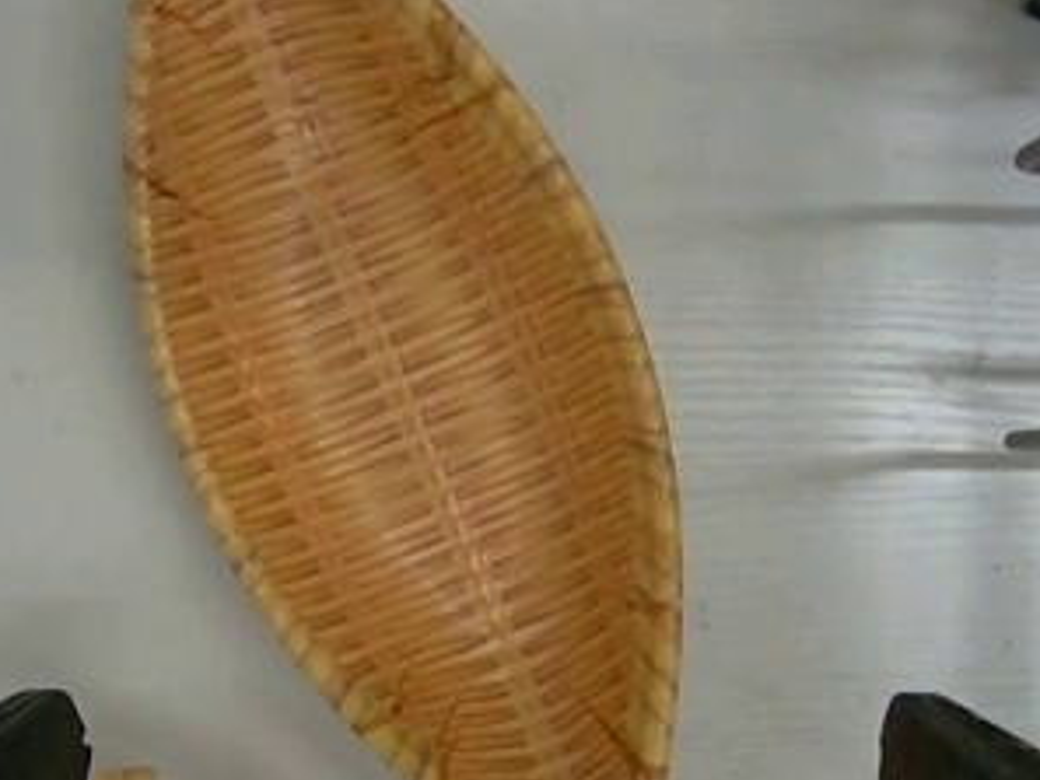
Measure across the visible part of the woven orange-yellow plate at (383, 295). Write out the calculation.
Real size ≈ 10.5 cm
Edge pixels: (172, 430), (621, 281)
Size in the image = √((621 − 172)² + (430 − 281)²) = 473 px
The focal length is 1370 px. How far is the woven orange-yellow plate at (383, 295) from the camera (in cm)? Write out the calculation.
Depth = focal length × real size / size in the image = 1370 × 10.5 / 473 = 30.4 cm
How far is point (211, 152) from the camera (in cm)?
31.0
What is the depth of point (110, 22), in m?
0.330
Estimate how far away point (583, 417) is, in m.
0.321
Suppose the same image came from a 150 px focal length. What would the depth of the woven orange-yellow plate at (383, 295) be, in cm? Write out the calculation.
Depth = focal length × real size / size in the image = 150 × 10.5 / 473 = 3.3 cm
